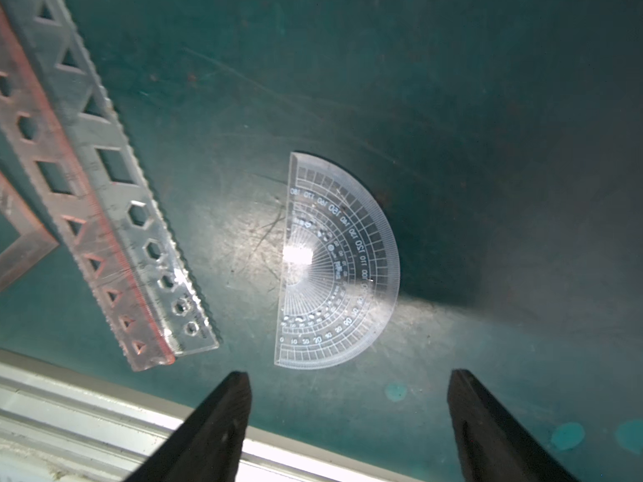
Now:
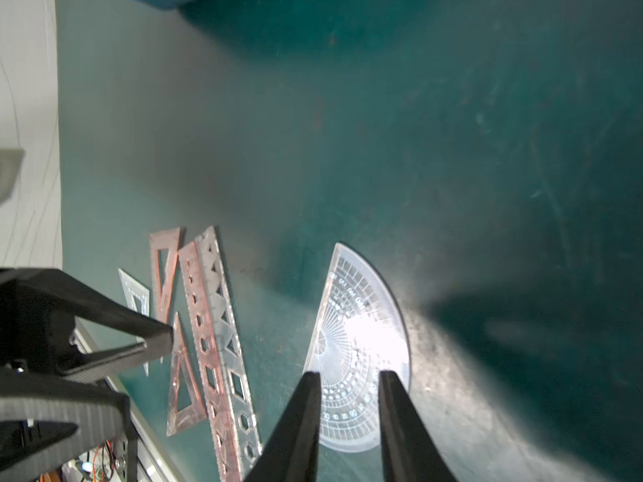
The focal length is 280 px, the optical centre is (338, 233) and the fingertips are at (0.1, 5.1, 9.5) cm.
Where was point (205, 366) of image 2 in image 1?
[37, 162]
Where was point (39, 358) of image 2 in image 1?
out of view
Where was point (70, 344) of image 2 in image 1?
out of view
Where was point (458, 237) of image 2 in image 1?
out of view
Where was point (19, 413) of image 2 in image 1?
out of view
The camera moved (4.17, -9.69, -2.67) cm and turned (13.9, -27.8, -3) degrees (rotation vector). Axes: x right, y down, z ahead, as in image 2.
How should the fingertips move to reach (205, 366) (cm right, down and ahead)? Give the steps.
Match in image 1: (37, 162)
Lens distortion: small, but non-square pixels can throw off triangulation
Depth by eye ≈ 22.6 cm
Right of the camera ≈ -10.8 cm
Down from the camera ≈ 10.1 cm
Offset = (right, down, depth) - fingertips = (-10.8, 10.1, 22.6) - (0.1, 5.1, 9.5) = (-10.9, 5.0, 13.1) cm
Would closing now pinch that exact spot? no
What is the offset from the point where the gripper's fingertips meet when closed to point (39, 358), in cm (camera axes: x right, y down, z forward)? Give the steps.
Match in image 1: out of view, so can't triangulate
Depth by eye ≈ 14.2 cm
Right of the camera ≈ -15.2 cm
Down from the camera ≈ 5.9 cm
Offset = (right, down, depth) - fingertips = (-15.2, 5.9, 14.2) - (0.1, 5.1, 9.5) = (-15.3, 0.8, 4.7) cm
Would closing now pinch that exact spot? no
